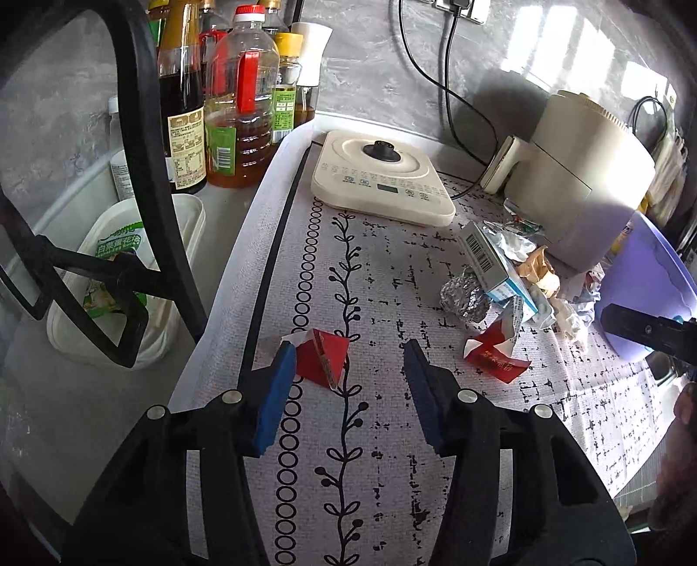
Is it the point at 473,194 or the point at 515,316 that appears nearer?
the point at 515,316

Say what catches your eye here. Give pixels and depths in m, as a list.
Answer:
- patterned mat (375, 436): 0.143 m
- red paper scrap (323, 357): 0.155 m
- white tub (165, 254): 0.085 m

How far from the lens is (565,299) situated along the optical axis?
0.25 m

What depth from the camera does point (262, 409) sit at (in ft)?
0.23

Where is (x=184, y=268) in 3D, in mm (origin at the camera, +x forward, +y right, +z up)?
(97, -68, 4)

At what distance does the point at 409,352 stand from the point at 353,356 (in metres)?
0.07

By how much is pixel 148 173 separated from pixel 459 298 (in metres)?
0.21

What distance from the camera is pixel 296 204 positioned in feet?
0.92

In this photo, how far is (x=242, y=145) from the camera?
0.25 meters

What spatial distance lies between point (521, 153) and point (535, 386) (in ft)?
1.10

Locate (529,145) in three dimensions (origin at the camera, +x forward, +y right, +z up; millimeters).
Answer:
(308, 284, 208)

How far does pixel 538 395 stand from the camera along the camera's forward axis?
0.581 ft

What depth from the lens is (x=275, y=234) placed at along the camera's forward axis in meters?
0.24

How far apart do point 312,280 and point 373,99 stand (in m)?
0.35

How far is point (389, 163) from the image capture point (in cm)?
34.2

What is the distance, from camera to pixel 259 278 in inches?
8.06

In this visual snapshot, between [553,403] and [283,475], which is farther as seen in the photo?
[553,403]

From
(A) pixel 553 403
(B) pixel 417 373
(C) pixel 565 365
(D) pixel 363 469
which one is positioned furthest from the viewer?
(C) pixel 565 365
